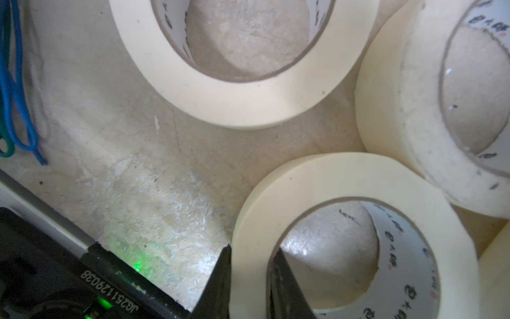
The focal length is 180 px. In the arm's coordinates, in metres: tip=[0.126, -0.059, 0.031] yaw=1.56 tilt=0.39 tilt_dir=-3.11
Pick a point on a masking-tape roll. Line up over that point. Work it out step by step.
Masking-tape roll: pixel (424, 285)
Where the gripper would land: (253, 257)
Offset right in the image ~ 0.083 m
Offset up in the image ~ -0.008 m
Image right, in the arm's axes = (cos(yaw), sin(yaw)) = (cos(1.56), sin(1.56)) = (0.011, 1.000)
Image up, in the arm's axes = (-sin(yaw), cos(yaw)) = (-1.000, 0.011)
Move = offset right * image right + offset up * image up = 0.083 * (0.011, 1.000) + (-0.008) * (-1.000, 0.011) = (0.009, 0.083) m
New position = tip + move = (0.126, -0.059) + (0.009, 0.083) = (0.135, 0.024) m
Length of the move = sqrt(0.009**2 + 0.083**2) = 0.083 m
Lined up before moving (within 0.02 m)? 0.083 >= 0.02, so no
